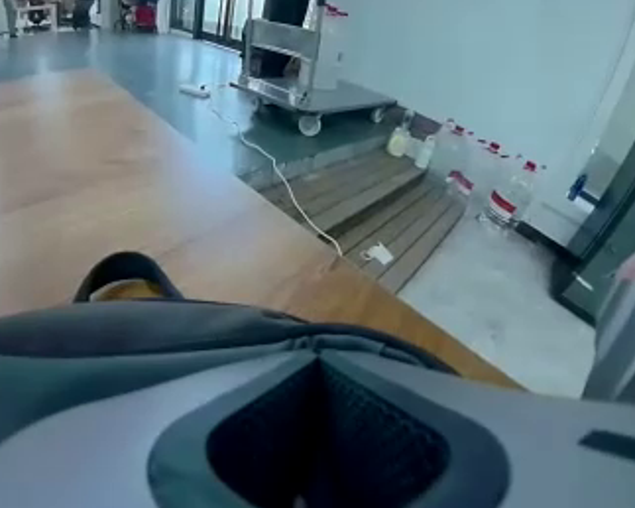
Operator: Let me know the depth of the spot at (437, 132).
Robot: 1.9 meters
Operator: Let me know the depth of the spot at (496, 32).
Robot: 1.3 meters
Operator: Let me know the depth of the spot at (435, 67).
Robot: 1.7 meters
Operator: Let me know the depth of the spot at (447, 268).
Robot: 1.4 meters
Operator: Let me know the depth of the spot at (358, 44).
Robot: 1.9 meters
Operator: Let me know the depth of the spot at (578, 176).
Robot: 1.5 meters
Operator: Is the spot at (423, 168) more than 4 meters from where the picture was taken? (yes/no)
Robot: no
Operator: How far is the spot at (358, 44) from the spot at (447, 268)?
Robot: 1.8 meters
